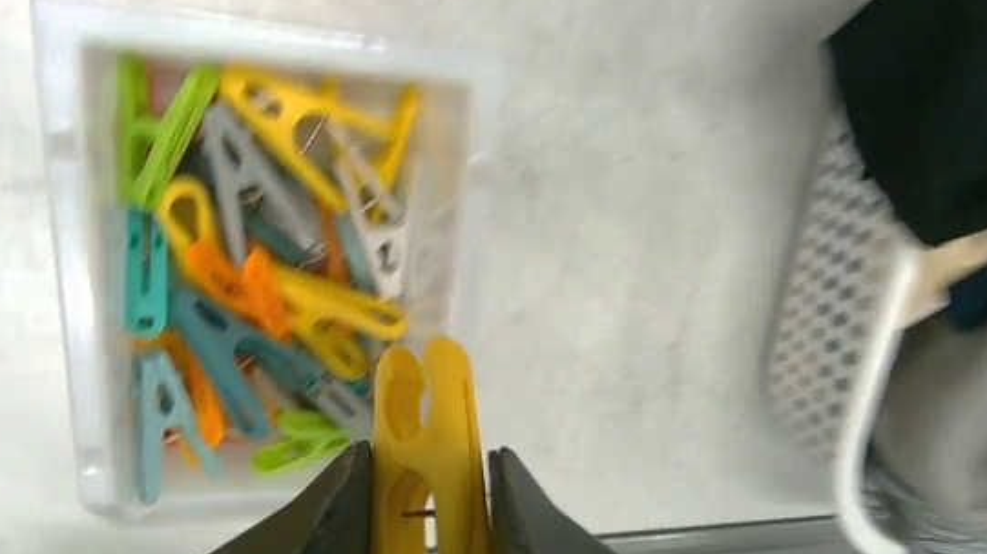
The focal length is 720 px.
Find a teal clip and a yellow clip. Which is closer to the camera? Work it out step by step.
Teal clip: at (148, 259), depth ≈ 23.5 cm
Yellow clip: at (420, 460), depth ≈ 12.9 cm
Compare the depths: 12.9 < 23.5
Answer: yellow clip
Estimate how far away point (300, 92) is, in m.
0.229
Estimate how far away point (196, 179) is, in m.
0.234
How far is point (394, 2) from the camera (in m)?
0.256
